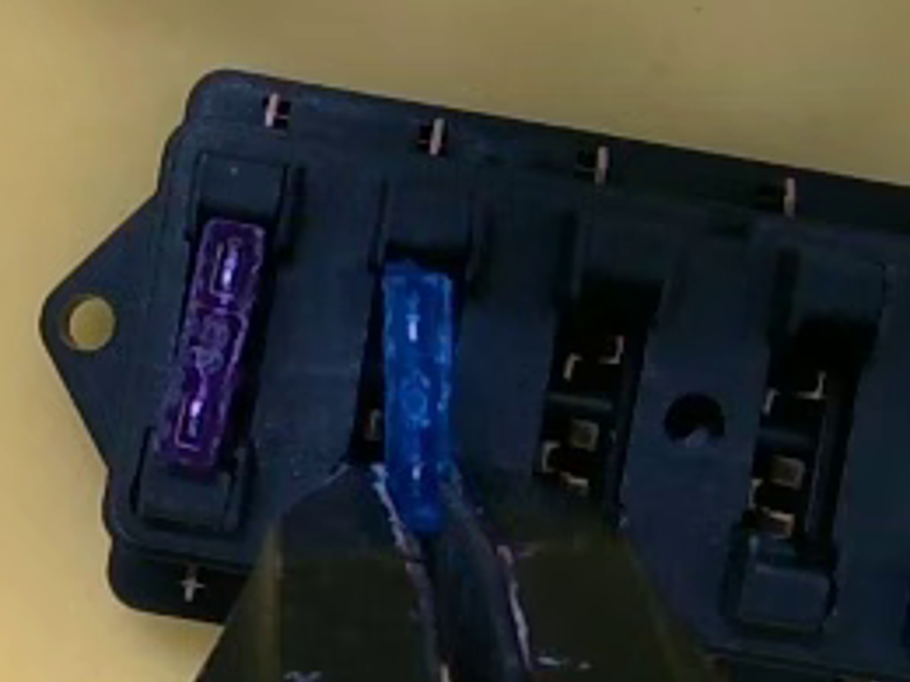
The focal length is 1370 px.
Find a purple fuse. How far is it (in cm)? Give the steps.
Position in the image: (215, 351)
Opposite edges: (189, 466), (237, 222)
Size in pixels = sqrt((237 - 189)^2 + (466 - 222)^2) = 249 px
True size: about 1.9 cm
Depth = focal length * true size / size in pixels = 1370 * 1.9 / 249 = 10.5 cm
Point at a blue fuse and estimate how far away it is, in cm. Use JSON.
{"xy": [418, 396], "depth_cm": 10.5}
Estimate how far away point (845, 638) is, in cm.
10.8
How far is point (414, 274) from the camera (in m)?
0.106
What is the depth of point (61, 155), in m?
0.130
